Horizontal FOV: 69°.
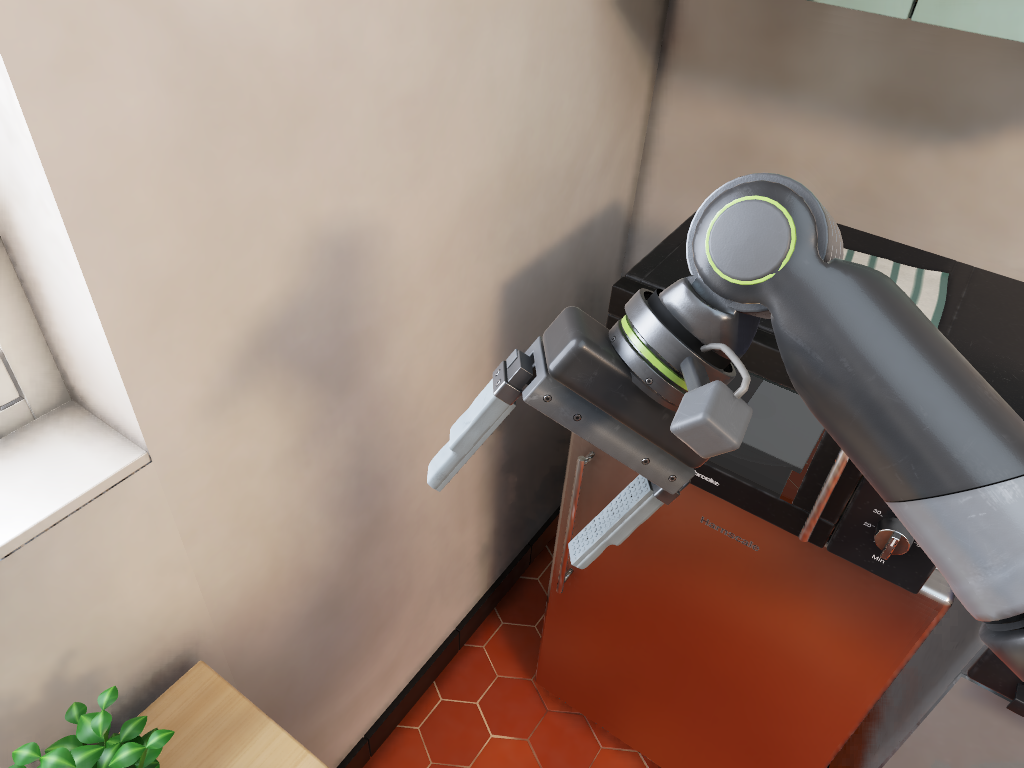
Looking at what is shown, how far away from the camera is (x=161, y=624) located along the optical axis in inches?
33.62

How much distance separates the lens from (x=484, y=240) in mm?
1106

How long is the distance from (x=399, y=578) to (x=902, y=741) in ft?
2.744

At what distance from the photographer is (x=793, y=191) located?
34.5 cm

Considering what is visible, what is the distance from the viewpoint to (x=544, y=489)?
5.985ft

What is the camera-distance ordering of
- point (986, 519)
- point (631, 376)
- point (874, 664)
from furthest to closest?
point (874, 664) → point (631, 376) → point (986, 519)

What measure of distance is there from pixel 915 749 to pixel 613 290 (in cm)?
81.9

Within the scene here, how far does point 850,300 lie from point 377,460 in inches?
34.02

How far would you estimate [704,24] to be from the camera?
1.283 meters

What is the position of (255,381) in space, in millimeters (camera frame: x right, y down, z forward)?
(-284, -3, 820)

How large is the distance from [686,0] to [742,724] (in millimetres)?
1255

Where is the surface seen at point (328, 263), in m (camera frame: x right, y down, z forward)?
(-0.208, -0.137, 0.841)

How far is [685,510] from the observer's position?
42.89 inches

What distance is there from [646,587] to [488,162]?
0.727m

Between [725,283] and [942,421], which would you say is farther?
[725,283]

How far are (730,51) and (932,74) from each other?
0.321m

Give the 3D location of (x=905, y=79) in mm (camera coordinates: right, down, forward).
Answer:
(614, -475, 1155)

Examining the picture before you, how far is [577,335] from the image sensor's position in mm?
381

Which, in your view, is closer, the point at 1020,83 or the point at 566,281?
the point at 1020,83

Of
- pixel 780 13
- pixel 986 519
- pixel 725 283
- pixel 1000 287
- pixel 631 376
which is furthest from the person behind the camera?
pixel 780 13

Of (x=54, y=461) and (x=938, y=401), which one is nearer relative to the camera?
(x=938, y=401)

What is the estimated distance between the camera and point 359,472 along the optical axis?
1078mm

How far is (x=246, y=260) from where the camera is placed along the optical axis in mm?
739
